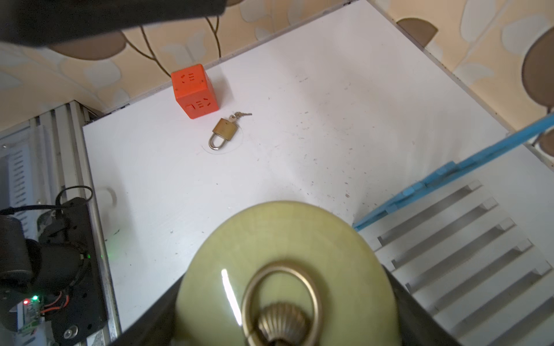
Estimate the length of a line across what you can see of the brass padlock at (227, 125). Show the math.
Actual span ≈ 8.5 cm
Opposite edges: (210, 147), (239, 112)
Apparent span = √((239 - 210)² + (147 - 112)²) = 45 px
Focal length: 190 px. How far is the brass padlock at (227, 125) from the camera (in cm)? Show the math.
Depth = focal length · actual span / apparent span = 190 · 8.5 / 45 = 35.9 cm
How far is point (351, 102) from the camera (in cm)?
39.0
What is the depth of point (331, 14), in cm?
48.0
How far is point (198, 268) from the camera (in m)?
0.069
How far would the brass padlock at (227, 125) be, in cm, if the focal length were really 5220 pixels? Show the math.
Depth = focal length · actual span / apparent span = 5220 · 8.5 / 45 = 986.0 cm
